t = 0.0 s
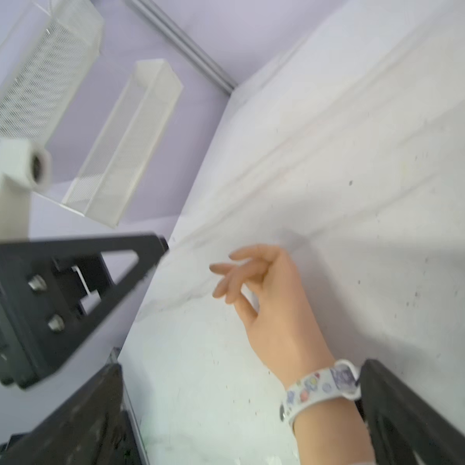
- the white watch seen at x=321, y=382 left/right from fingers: right 52 millimetres
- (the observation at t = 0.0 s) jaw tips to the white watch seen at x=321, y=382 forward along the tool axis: 45 millimetres
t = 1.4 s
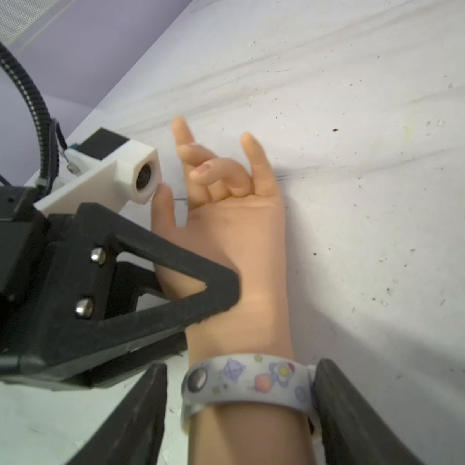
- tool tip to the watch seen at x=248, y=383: 8 millimetres
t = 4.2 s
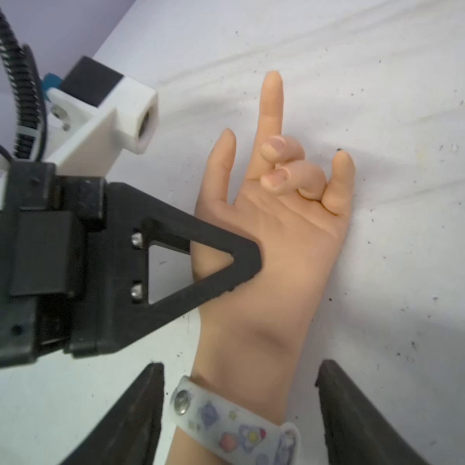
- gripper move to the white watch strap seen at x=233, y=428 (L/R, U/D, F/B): left 2 millimetres; down 25 millimetres; back 3 millimetres
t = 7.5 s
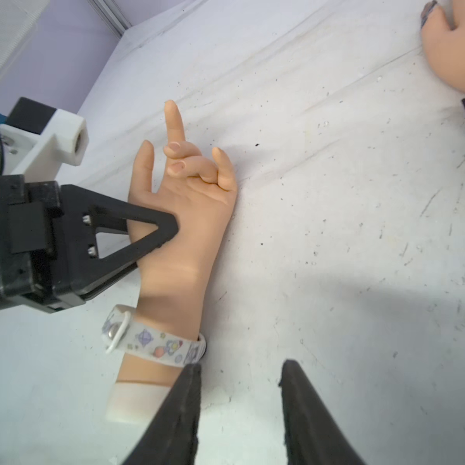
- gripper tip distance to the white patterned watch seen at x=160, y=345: 81 millimetres
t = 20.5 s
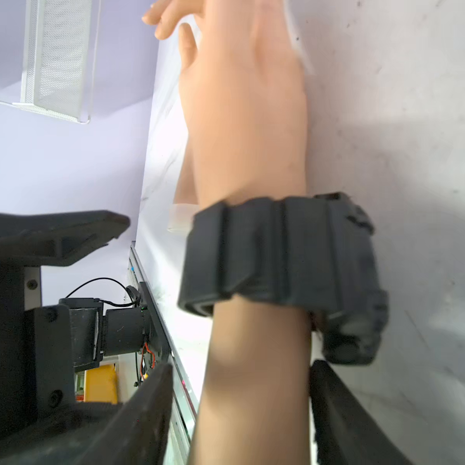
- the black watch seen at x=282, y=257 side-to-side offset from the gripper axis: right 13 millimetres
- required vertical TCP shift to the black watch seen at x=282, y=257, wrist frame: up 45 millimetres
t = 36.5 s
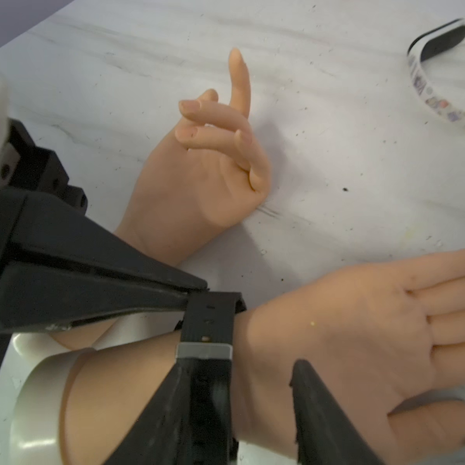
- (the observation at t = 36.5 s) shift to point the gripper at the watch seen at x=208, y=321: left 13 millimetres; up 9 millimetres
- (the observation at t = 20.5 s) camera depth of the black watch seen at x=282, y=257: 79 millimetres
